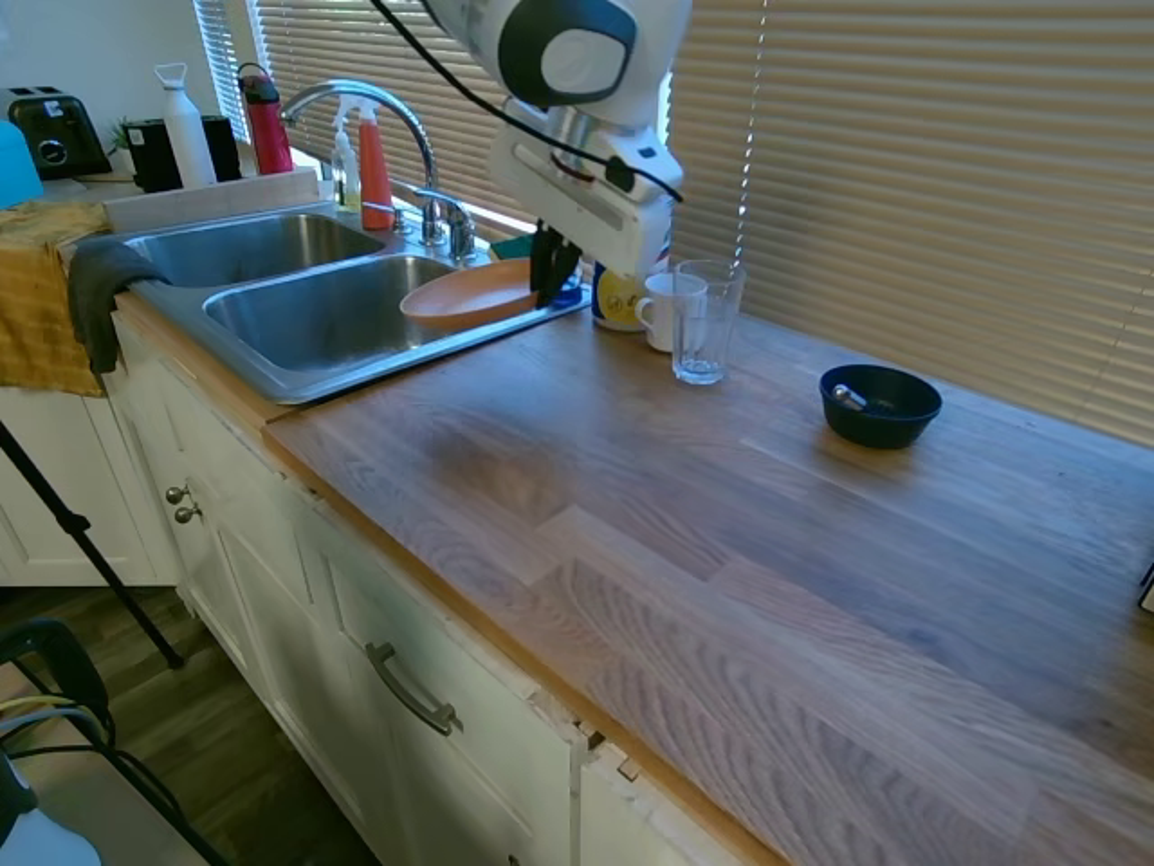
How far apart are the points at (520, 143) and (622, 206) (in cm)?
13.5
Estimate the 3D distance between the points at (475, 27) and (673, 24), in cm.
15.4
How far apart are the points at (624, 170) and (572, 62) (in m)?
0.108
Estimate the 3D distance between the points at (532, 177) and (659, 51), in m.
0.173
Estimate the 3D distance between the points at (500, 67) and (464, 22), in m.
0.055
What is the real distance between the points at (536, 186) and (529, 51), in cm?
19.1
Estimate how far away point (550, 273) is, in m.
0.727
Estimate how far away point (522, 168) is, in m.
0.688
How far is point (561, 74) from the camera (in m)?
0.515
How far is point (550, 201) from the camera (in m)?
0.680
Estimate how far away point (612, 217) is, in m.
0.646
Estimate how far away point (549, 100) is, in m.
0.530
